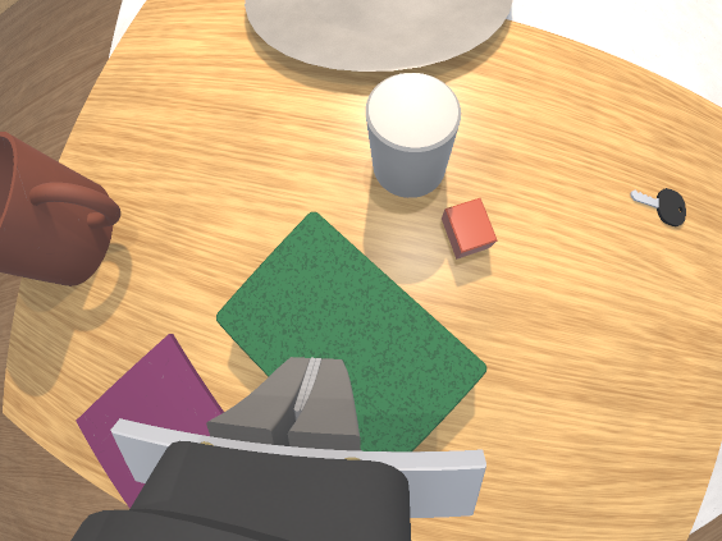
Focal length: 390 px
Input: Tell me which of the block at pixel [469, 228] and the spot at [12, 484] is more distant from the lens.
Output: My answer is the spot at [12, 484].
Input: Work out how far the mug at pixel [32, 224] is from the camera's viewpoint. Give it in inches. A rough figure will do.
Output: Maybe 6 in.
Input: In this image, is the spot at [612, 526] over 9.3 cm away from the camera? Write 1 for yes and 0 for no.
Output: 1
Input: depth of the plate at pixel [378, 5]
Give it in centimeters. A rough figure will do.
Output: I'd say 23 cm.
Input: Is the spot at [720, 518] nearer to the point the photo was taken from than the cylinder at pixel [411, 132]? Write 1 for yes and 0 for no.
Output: 0
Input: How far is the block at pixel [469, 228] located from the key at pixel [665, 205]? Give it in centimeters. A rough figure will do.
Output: 14 cm
